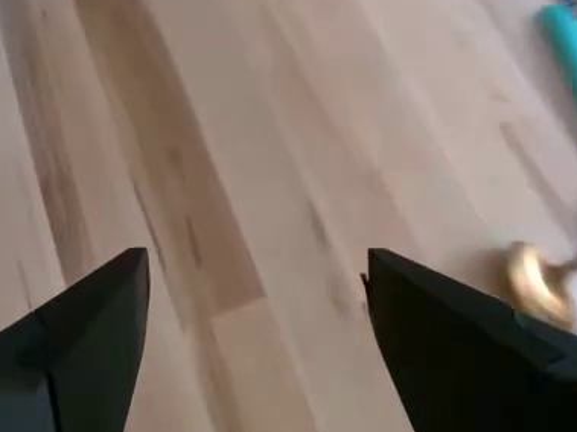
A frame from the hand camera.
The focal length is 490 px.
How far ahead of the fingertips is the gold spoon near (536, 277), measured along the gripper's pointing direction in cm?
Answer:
11.8 cm
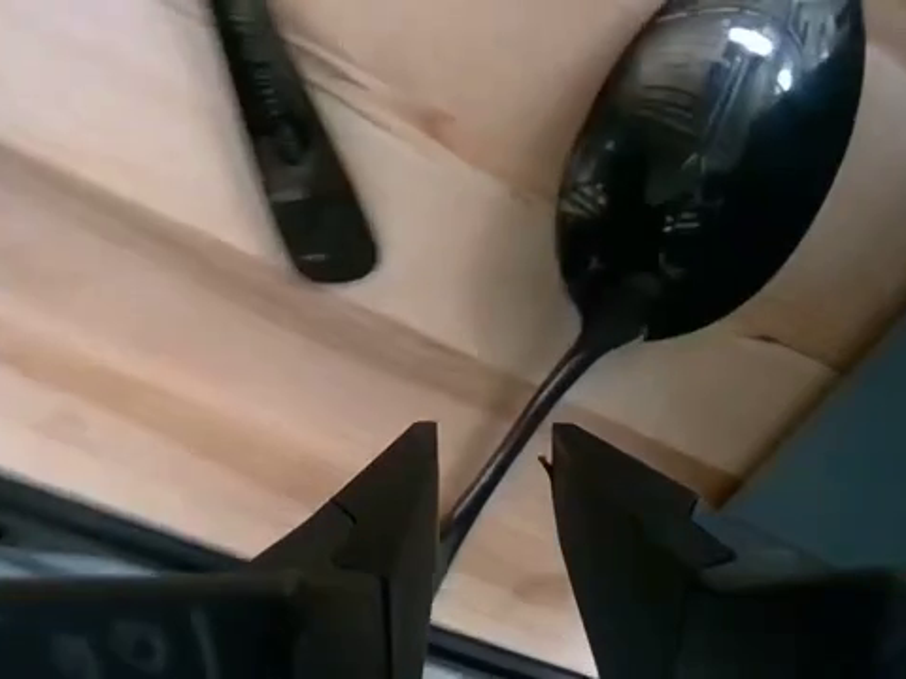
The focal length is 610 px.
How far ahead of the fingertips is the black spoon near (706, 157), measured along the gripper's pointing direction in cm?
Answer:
1.0 cm
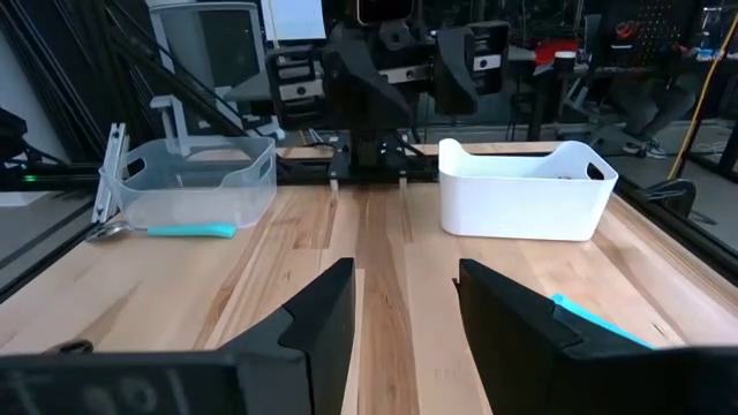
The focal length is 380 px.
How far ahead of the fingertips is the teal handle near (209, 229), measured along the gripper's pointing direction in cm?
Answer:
32.5 cm
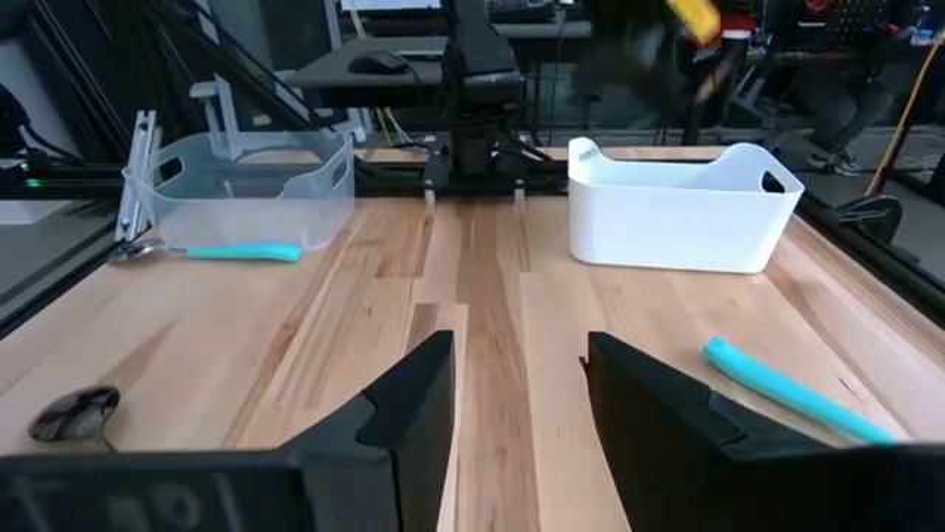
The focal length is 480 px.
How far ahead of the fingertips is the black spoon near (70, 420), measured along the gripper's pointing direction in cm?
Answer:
13.9 cm
